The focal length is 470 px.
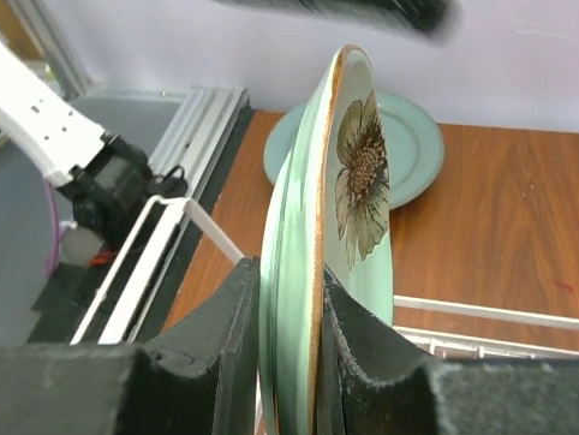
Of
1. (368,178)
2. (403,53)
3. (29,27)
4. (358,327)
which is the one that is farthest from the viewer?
(29,27)

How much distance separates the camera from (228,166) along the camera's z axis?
2.170ft

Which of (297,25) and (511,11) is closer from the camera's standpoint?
(511,11)

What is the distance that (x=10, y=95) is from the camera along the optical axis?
415 millimetres

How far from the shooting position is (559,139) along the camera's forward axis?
0.601 m

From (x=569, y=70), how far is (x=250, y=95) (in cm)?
44.6

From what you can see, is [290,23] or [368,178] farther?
[290,23]

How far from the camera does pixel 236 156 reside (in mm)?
665

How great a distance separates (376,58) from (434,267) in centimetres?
29.8

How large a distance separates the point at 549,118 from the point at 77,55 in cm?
72.6

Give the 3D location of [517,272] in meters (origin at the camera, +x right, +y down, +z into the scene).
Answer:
(0.241, 0.058, 0.498)

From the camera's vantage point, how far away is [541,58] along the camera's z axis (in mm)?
574

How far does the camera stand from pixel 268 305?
0.368 ft

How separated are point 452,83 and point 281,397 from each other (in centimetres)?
61.7

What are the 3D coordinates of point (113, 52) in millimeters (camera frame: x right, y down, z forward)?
(-283, -265, 750)

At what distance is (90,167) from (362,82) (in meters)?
0.374

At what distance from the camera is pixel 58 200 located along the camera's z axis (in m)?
0.648

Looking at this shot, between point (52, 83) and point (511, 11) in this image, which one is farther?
point (52, 83)

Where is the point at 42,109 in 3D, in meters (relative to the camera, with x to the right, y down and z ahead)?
(-0.230, -0.100, 0.436)

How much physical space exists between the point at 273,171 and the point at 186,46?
27.4cm

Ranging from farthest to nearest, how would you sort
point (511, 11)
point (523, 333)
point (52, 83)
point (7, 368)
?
point (52, 83)
point (511, 11)
point (523, 333)
point (7, 368)

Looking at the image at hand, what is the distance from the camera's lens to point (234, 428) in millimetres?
66

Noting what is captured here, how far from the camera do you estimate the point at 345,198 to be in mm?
164
